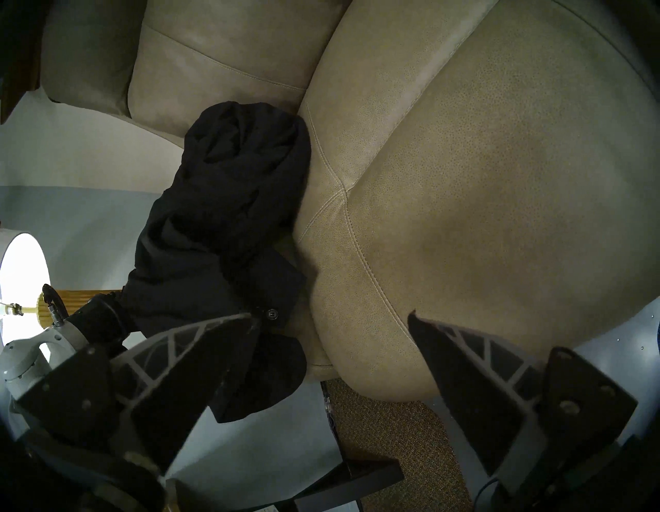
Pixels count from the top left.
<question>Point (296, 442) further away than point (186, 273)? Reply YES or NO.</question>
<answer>YES.</answer>
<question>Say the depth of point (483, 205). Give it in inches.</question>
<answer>6.8</answer>
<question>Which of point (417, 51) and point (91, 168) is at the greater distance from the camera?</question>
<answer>point (91, 168)</answer>
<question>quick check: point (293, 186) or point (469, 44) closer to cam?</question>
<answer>point (469, 44)</answer>
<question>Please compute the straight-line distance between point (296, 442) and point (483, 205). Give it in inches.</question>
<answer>49.4</answer>
